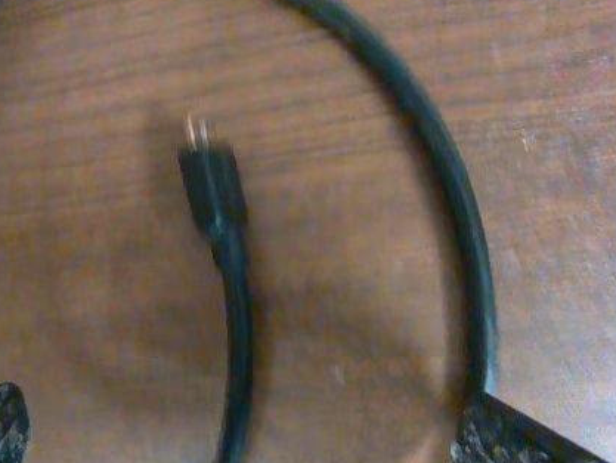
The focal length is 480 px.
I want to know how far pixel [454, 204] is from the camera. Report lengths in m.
0.118

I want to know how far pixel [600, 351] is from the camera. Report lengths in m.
0.116

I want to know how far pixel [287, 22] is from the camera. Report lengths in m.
0.128

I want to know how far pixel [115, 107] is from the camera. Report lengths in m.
0.130

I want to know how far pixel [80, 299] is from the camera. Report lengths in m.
0.126

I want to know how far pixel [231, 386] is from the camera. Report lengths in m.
0.119

